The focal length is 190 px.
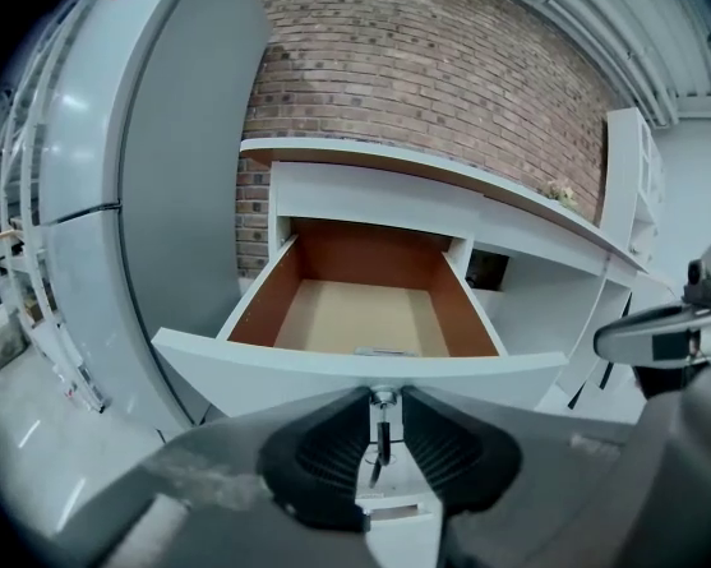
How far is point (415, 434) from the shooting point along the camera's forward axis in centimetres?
8.2

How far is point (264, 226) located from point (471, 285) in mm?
1006

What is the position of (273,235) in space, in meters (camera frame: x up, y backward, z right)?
(0.074, -0.284, -0.125)

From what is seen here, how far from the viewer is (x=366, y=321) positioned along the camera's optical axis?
32.6 centimetres

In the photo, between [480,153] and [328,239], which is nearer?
[328,239]

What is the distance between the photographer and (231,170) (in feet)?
2.049

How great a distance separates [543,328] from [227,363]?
2.836ft

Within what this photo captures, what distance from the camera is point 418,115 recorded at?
630 mm

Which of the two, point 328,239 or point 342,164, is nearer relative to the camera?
point 342,164

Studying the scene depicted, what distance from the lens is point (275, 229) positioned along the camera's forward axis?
280 millimetres

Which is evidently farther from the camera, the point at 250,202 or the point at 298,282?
the point at 250,202

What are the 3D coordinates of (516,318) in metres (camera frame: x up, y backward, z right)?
(-0.145, -0.642, 0.676)

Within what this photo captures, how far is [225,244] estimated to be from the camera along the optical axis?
0.681 metres

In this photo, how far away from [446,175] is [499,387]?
0.243 metres

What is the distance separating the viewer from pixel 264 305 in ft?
0.784

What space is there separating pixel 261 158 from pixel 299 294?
0.232 m

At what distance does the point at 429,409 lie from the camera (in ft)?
0.235
